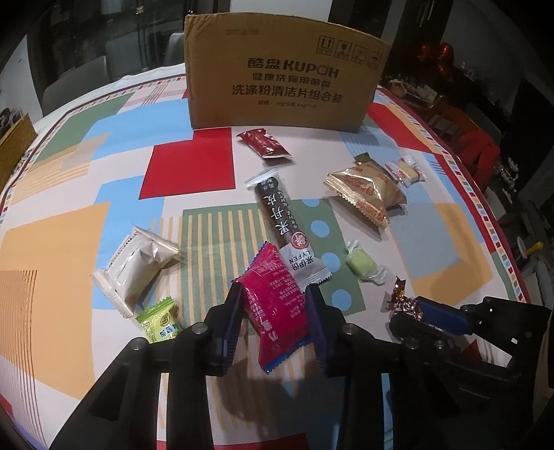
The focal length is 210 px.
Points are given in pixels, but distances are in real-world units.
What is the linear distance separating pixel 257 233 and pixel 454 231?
9.77 inches

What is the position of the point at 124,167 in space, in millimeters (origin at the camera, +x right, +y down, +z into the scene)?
(-172, -78, 191)

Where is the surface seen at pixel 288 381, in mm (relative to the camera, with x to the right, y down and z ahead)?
(9, 95, 114)

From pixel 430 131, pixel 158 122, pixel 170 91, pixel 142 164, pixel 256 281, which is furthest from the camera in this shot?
pixel 430 131

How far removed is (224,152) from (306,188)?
0.319 feet

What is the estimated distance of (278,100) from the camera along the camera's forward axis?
0.213 meters

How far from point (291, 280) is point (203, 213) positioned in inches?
3.75

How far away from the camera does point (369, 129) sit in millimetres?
292

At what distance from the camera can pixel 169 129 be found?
0.757 feet

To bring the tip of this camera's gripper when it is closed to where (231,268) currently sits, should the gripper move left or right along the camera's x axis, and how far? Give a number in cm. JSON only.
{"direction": "left", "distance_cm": 3.1}

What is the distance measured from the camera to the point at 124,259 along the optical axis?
0.373 ft

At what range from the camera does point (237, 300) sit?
10.1cm

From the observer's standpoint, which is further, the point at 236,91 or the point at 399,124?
the point at 399,124

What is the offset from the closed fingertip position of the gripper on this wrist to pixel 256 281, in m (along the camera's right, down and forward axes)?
(-0.010, -0.009, -0.012)

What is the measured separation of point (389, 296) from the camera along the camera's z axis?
15.2cm

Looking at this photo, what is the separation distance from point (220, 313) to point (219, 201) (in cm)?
11.3

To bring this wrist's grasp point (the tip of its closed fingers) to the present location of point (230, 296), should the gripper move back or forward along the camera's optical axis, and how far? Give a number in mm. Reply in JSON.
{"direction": "back", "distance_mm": 26}

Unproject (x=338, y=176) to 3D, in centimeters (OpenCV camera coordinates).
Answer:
(5.5, -5.1, 17.4)

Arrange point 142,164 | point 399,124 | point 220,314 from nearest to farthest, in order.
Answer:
point 220,314 < point 142,164 < point 399,124

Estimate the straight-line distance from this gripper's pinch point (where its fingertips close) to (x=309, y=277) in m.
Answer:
0.029

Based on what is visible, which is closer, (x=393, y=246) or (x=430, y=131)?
(x=393, y=246)

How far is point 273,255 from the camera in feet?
0.454

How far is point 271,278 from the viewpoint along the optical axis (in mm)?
121

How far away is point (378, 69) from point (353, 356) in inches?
11.18

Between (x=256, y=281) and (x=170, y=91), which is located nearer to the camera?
(x=256, y=281)

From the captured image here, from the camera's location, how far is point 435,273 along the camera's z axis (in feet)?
0.550

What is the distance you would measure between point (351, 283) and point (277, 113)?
0.209 meters
